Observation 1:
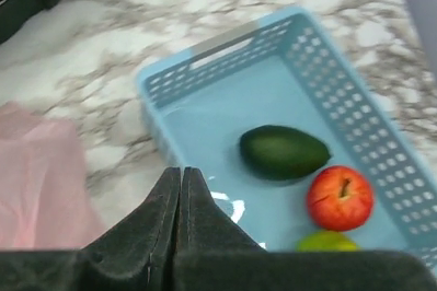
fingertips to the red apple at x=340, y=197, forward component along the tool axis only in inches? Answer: 5.0
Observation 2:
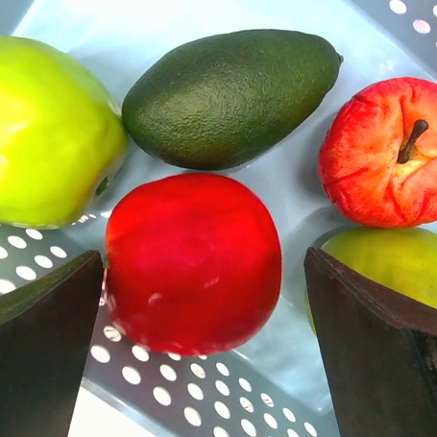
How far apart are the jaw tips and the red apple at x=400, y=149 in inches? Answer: 3.4
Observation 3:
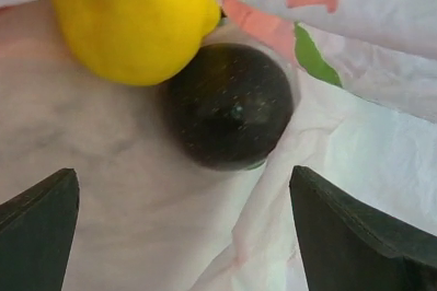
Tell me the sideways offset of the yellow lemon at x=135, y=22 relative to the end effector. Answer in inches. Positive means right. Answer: -0.8
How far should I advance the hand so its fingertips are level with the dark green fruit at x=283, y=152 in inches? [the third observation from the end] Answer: 6.6
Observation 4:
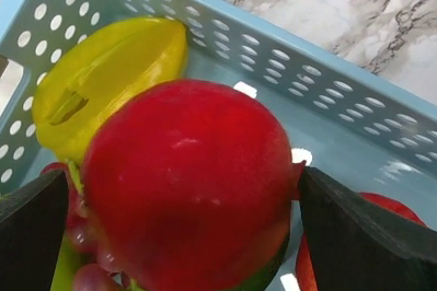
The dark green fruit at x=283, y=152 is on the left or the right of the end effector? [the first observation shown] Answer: right
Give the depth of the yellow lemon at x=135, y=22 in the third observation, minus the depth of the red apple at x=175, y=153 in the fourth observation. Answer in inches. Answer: 1.9
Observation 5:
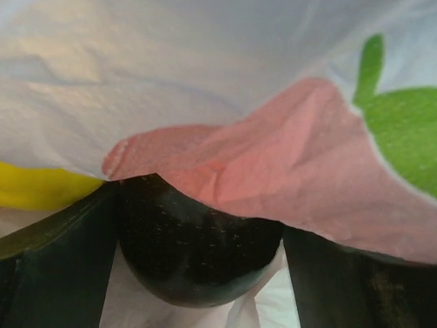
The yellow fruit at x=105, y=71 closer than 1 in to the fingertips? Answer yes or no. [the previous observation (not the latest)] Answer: no
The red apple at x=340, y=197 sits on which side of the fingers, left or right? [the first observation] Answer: right
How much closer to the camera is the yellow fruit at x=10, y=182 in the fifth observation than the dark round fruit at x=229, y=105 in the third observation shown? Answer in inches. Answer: 3.8
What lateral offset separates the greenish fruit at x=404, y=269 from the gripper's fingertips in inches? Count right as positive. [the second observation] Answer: 3.2
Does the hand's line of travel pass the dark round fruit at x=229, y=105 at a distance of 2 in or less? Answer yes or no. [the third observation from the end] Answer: yes
